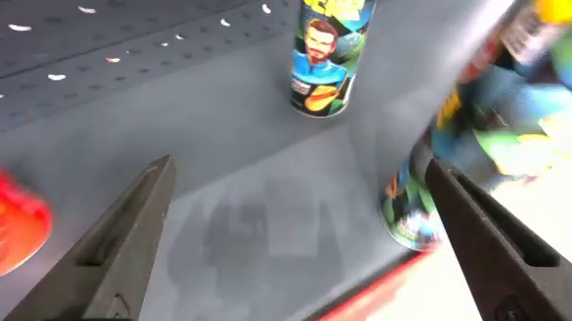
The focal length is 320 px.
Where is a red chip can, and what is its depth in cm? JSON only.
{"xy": [330, 39], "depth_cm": 25.9}
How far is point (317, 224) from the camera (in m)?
0.275
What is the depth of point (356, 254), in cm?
26.0
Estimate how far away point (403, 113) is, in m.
0.341
